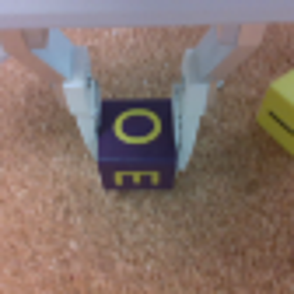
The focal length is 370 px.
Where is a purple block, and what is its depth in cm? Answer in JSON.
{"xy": [138, 148], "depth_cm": 18.0}
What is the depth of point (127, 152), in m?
0.180
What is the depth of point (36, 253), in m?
0.192
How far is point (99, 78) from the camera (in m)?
0.253
